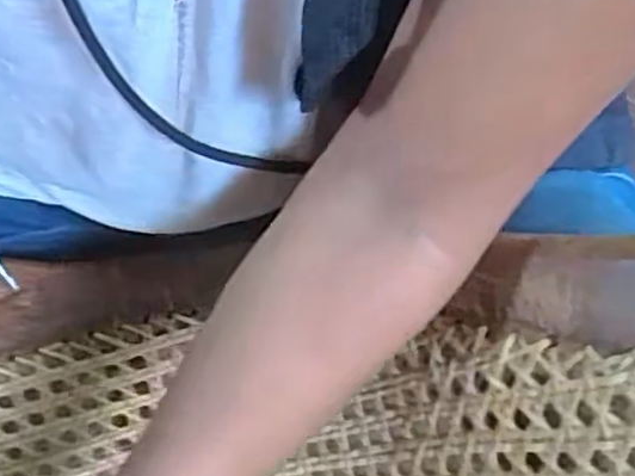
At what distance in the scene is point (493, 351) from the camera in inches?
13.22

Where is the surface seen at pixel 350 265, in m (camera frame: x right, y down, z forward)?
(0.012, 0.011, 0.315)

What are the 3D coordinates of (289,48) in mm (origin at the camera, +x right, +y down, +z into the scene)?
(-11, -74, 311)

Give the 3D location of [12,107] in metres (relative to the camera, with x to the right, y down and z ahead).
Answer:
(-0.143, -0.061, 0.361)

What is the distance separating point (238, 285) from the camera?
0.345 metres

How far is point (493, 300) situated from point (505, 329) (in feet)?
0.043

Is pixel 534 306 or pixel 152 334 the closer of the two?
pixel 534 306

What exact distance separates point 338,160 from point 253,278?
2.43 inches

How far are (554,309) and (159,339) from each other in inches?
9.88

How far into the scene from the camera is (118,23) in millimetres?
287

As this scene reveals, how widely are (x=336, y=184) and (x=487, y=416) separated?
115 mm

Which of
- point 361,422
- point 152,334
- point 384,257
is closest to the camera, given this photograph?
point 384,257

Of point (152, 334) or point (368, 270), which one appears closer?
point (368, 270)

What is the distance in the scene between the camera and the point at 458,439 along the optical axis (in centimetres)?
35.8

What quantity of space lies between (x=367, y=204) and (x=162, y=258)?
0.216 meters

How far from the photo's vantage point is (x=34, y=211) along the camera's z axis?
1.625 ft

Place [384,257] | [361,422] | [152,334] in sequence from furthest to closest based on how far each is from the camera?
[152,334] > [361,422] > [384,257]

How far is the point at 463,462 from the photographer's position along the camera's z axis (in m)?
0.357

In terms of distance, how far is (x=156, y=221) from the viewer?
426 millimetres

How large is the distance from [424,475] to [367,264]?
11.9 cm

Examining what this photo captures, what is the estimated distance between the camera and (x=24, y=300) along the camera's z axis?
48.7 centimetres

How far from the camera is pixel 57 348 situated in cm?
47.9
